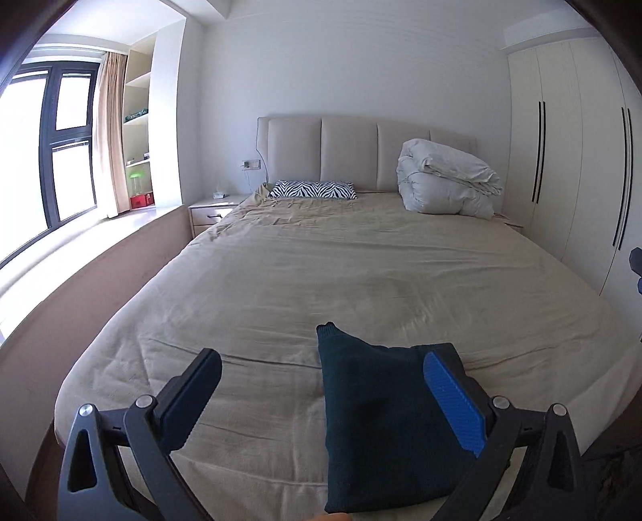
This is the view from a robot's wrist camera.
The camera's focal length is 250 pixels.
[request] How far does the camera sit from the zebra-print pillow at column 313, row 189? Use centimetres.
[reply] 169.8 centimetres
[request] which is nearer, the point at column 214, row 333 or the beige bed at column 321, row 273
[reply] the point at column 214, row 333
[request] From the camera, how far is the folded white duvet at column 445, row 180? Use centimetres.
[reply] 126.3 centimetres
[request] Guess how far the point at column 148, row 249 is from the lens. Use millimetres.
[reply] 1368 millimetres
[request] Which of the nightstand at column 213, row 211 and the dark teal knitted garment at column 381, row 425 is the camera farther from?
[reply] the nightstand
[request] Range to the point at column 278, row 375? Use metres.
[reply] 0.363 metres
